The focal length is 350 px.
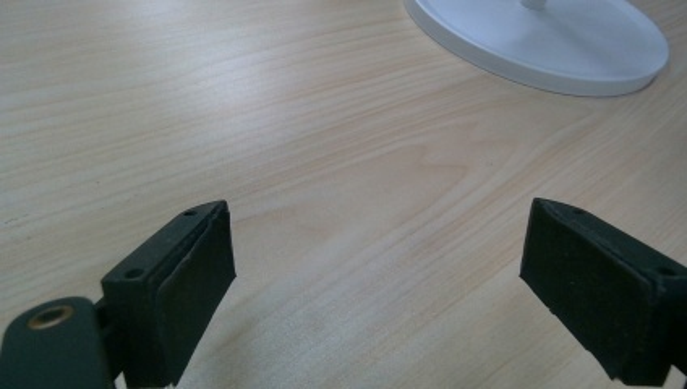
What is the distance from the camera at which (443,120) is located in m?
0.196

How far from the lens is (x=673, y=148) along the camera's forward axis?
208 mm

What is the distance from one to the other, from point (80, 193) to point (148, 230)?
0.112 feet

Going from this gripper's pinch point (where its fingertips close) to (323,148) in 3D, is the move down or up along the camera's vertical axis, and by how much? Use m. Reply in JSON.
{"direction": "up", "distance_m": 0.029}

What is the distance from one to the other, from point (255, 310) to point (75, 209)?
0.082m

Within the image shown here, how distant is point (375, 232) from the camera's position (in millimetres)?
146

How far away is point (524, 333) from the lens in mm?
128

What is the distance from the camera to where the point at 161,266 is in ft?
0.213

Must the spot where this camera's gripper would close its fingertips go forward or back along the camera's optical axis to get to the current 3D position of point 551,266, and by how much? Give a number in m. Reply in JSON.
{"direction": "back", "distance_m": 0.026}

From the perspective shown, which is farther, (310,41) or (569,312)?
(310,41)

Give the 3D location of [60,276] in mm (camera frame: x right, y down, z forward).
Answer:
(-96, 28, 119)

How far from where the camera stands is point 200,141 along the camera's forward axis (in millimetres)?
163

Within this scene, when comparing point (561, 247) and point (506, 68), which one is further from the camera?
point (506, 68)

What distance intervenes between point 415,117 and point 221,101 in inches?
4.10

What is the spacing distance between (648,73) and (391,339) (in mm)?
261

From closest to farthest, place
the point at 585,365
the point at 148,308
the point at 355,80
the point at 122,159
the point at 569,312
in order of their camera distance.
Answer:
1. the point at 148,308
2. the point at 569,312
3. the point at 585,365
4. the point at 122,159
5. the point at 355,80

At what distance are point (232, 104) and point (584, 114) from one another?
0.211m

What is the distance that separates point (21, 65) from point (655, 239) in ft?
1.060

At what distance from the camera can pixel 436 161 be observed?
176mm

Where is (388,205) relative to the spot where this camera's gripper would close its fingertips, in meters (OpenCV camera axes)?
(0.010, -0.002, 0.043)

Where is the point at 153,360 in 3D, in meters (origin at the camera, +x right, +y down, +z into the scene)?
(-0.034, 0.030, 0.063)

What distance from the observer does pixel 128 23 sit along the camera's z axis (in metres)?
0.212

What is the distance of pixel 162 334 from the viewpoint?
0.205 ft

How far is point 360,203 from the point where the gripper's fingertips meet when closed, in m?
0.042

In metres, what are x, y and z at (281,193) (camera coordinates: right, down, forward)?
(-0.026, 0.000, 0.152)

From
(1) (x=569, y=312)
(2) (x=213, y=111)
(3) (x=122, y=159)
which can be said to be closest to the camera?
(1) (x=569, y=312)

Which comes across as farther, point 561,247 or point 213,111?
point 213,111
